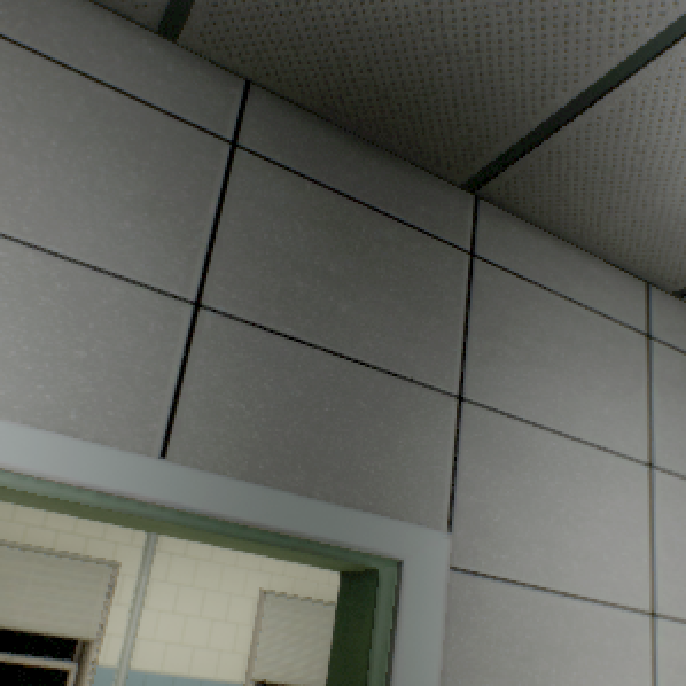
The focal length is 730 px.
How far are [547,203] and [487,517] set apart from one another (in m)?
1.03

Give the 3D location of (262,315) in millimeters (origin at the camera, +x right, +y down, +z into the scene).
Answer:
(-206, -64, 1896)

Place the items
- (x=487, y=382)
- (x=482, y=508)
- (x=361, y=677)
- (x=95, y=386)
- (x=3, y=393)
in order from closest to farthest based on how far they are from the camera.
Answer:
(x=3, y=393)
(x=95, y=386)
(x=361, y=677)
(x=482, y=508)
(x=487, y=382)

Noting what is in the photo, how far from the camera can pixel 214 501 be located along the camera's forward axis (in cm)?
164

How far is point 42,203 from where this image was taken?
5.57 feet

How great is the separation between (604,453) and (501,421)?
44 centimetres

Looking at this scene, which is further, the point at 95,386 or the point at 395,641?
the point at 395,641

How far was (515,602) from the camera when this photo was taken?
2.01m

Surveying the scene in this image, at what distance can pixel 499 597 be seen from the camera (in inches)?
78.4

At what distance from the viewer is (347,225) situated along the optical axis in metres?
2.13

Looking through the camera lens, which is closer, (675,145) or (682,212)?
(675,145)

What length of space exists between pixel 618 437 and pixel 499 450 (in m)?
0.53

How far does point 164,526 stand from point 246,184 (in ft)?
3.02

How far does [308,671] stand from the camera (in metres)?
6.73

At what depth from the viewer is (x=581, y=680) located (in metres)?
2.05

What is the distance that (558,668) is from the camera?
202 centimetres

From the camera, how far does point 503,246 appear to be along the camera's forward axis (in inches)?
95.7

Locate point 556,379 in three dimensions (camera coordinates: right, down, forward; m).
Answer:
(0.69, 0.13, 2.37)

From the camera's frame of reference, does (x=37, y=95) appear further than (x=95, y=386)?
Yes

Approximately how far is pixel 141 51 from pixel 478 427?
1.37 metres

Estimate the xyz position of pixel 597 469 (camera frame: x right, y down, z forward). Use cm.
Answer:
(82, 41, 234)

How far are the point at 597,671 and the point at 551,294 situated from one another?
1184 mm

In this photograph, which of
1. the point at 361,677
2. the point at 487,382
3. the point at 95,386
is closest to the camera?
the point at 95,386
